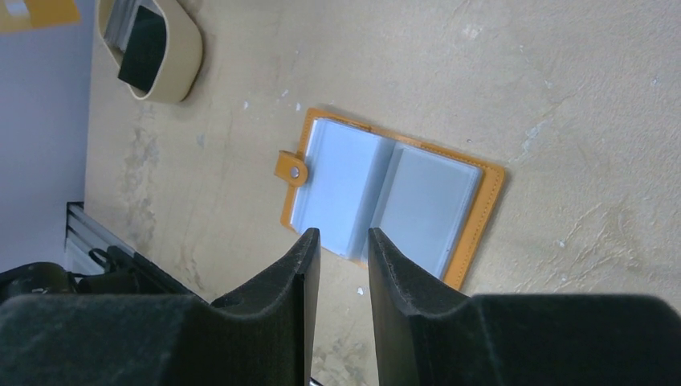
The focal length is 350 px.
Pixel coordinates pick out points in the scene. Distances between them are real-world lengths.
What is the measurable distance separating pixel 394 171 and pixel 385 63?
0.266ft

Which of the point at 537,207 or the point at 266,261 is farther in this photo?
the point at 266,261

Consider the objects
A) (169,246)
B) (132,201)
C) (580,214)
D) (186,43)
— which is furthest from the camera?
(132,201)

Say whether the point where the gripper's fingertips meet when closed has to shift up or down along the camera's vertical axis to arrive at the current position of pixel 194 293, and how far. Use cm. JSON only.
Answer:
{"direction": "down", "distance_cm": 9.8}

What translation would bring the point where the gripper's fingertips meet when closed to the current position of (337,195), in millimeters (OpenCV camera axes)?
(-5, -18, 113)

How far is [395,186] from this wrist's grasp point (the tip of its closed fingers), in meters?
0.10

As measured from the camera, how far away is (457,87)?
0.734 feet

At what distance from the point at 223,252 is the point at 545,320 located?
0.38 metres

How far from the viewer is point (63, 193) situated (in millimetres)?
625

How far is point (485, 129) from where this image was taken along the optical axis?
8.46 inches

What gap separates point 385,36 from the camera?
252mm

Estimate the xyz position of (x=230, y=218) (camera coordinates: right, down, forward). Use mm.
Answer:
(-122, 20, 365)

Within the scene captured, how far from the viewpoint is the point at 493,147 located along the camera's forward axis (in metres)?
0.21

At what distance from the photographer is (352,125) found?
0.26m

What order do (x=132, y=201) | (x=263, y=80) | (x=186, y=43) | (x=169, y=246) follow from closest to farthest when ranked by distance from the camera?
(x=263, y=80), (x=186, y=43), (x=169, y=246), (x=132, y=201)

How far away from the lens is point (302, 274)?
93 millimetres

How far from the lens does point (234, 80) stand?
0.35 metres

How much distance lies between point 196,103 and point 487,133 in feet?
1.06

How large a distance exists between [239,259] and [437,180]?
0.23 metres

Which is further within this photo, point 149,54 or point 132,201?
point 132,201

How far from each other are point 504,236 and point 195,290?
0.35 meters

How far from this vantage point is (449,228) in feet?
0.72

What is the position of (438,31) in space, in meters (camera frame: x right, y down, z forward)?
(0.060, -0.111, 0.229)

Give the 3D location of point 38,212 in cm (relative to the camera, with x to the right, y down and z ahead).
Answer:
(-54.1, 2.4, 60.3)

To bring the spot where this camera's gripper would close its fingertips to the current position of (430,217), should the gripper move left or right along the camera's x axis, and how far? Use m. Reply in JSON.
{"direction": "right", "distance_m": 0.055}

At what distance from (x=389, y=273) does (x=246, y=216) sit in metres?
0.28
